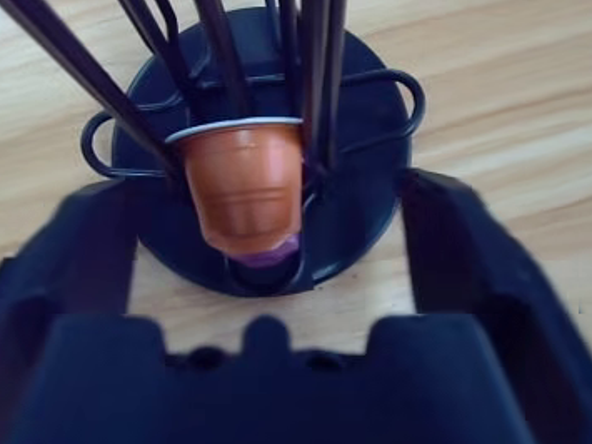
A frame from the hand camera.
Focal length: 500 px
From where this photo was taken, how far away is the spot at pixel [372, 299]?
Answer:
0.176m
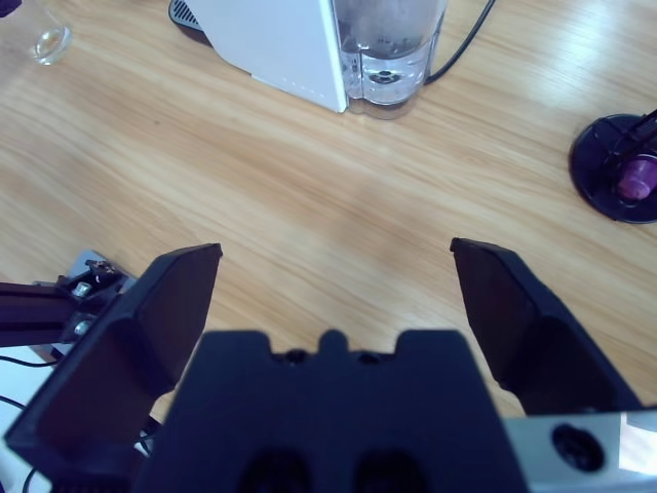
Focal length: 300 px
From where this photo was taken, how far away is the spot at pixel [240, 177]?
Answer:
0.343m
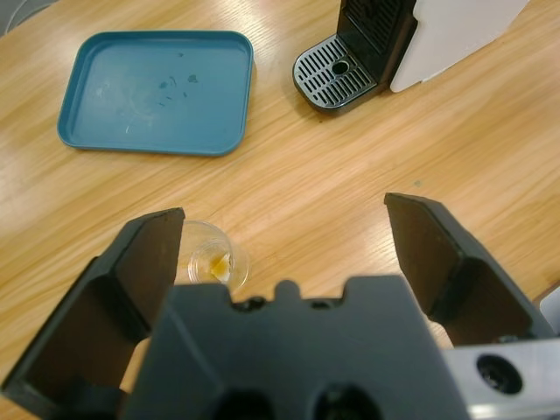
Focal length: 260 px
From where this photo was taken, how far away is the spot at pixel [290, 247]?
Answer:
0.291m
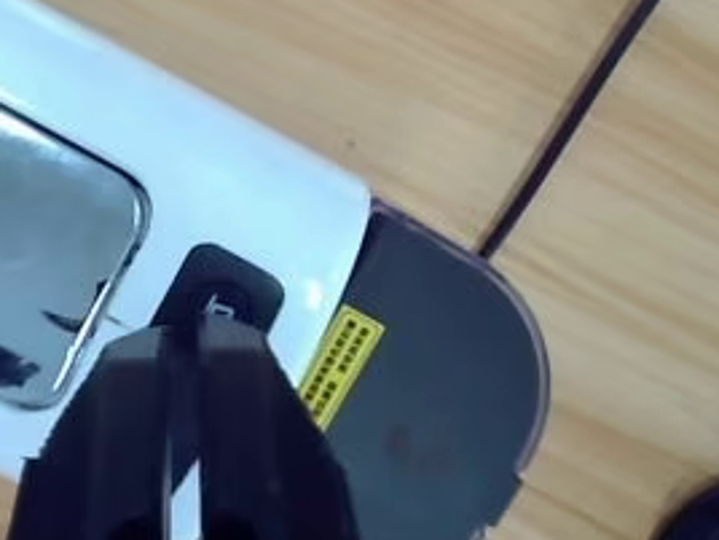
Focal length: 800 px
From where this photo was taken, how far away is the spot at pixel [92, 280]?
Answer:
0.143m
